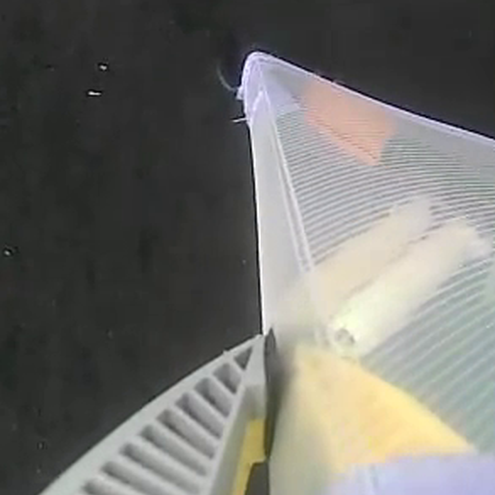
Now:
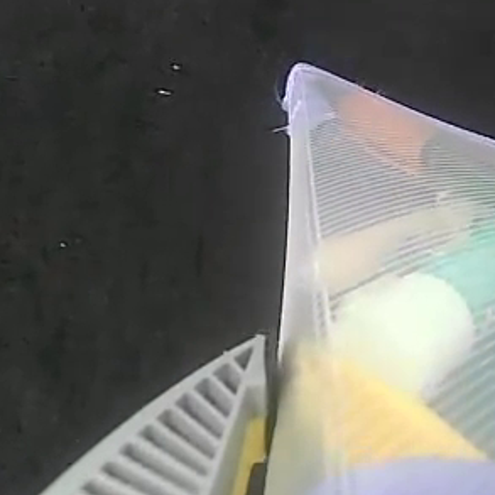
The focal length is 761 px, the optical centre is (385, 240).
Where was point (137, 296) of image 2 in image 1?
[85, 297]
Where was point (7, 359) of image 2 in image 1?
out of view
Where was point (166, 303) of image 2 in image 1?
[114, 301]
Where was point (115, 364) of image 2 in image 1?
[69, 365]
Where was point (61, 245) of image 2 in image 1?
[4, 254]
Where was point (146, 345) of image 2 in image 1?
[97, 344]
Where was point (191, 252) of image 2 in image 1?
[134, 249]
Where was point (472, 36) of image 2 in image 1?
[394, 12]
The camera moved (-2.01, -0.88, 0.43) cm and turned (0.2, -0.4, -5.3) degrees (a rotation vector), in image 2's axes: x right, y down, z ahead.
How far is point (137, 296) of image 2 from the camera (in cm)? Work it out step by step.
Match in image 1: (85, 297)
Lens distortion: small
With the camera's turn undone = (85, 297) rotated by (-0.2, 0.4, 5.3) degrees = (87, 272)
Disparity in x = 87 − 137 = -50 px
Pixels from centre = 87 − 385 = -298 px
Depth = (focal length × move right − pixels from centre × move ahead) ÷ disparity = (761 × (-2.01) − (-298) × 0.43) ÷ (-50) = (-1529.61 − (-128.14)) ÷ (-50) = -1401.47 ÷ (-50) = 28.0 cm
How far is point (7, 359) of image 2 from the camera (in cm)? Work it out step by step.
Match in image 1: out of view, so can't triangulate
Estimated depth ≈ 27.8 cm
